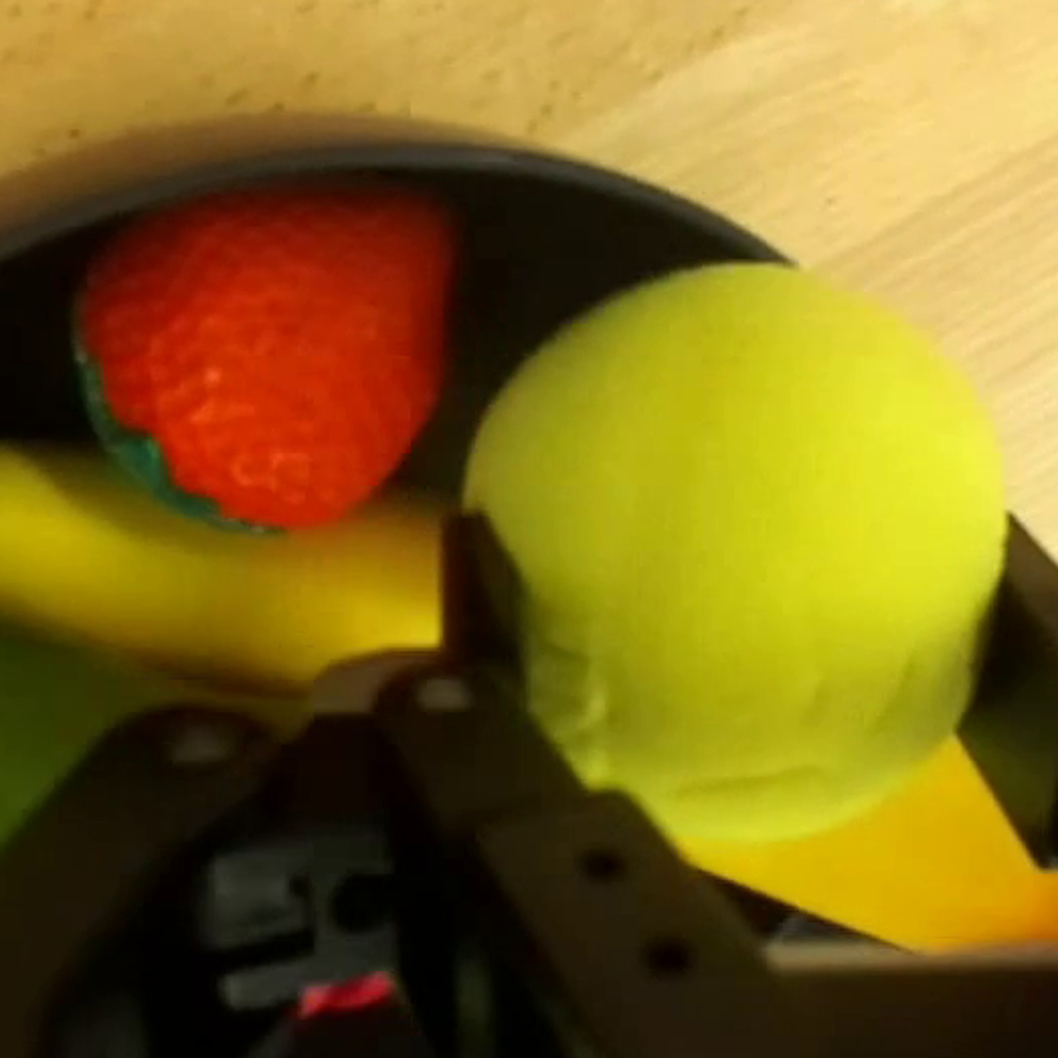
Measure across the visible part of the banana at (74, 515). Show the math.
Real size ≈ 2.5 cm
Endpoints: (57, 635), (84, 449)
Size in pixels = √((84 − 57)² + (635 − 449)²) = 188 px
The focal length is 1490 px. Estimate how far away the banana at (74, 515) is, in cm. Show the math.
Distance from the camera = focal length × real size / size in pixels = 1490 × 2.5 / 188 = 19.8 cm
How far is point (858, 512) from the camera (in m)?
0.147
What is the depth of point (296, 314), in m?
0.172
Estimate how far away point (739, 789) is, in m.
0.150
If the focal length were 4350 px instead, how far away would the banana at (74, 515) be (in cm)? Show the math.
Distance from the camera = focal length × real size / size in pixels = 4350 × 2.5 / 188 = 57.8 cm
